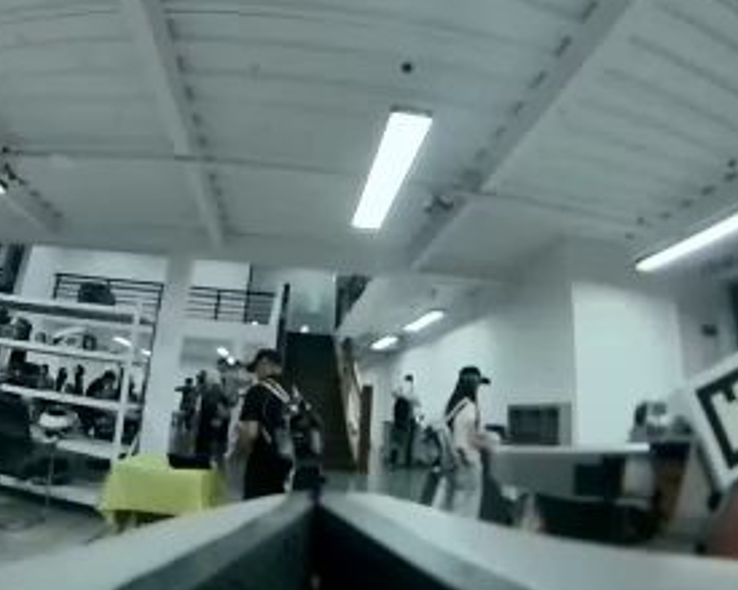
In this image, which is closer: the point at (385, 6) or the point at (304, 237)?

the point at (385, 6)

Report the depth value at the point at (503, 282). (Unit: meters) No need to be exact.

4.8 meters

Checking: how far is the point at (664, 347) from my camera right now? (Unit: meters) No need to be exact.

3.9 meters

How far into the scene is the point at (669, 223), counting from the camera? (Unit: meters) No need to be exact.

3.6 meters

camera distance: the point at (481, 186) less than the point at (505, 349)? Write 1 for yes and 0 for no.

1

